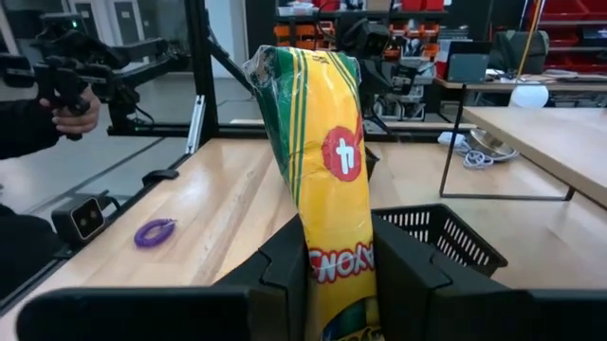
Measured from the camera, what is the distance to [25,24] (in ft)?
13.223

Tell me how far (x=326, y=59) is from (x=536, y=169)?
0.674 metres

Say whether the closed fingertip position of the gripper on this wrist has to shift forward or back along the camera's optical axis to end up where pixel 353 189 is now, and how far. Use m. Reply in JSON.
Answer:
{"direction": "back", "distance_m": 0.022}

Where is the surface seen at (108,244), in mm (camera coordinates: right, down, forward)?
(-247, 91, 383)

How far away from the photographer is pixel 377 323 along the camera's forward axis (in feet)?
0.279

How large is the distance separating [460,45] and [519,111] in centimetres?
188.8

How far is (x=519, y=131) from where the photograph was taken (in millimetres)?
328

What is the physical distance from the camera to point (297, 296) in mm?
71

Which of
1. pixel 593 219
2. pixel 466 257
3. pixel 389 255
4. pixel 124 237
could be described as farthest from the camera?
pixel 593 219

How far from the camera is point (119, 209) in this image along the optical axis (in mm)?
460

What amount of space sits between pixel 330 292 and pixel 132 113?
2.822ft

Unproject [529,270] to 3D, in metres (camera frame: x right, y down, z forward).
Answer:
(0.254, 0.111, 0.344)

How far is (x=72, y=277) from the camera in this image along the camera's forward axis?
0.332 m

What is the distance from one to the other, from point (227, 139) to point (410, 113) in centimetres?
179.7

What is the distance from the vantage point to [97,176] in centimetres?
237.4

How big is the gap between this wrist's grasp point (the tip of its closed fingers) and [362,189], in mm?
25

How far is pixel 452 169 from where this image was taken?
1.947 ft

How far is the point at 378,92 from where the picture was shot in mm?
526

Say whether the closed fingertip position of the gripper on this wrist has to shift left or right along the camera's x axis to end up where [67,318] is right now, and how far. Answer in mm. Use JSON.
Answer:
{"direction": "left", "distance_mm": 38}

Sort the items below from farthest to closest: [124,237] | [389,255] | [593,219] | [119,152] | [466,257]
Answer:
[119,152], [593,219], [124,237], [466,257], [389,255]

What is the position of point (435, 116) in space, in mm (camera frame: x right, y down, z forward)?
(1428, -605, 3342)

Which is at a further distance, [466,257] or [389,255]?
[466,257]

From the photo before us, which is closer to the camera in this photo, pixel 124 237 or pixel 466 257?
pixel 466 257

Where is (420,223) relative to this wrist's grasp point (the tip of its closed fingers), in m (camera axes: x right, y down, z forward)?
(0.129, 0.043, 0.262)

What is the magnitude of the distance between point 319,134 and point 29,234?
2.578 ft

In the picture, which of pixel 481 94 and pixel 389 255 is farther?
pixel 481 94

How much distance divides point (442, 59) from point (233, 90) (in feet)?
9.077
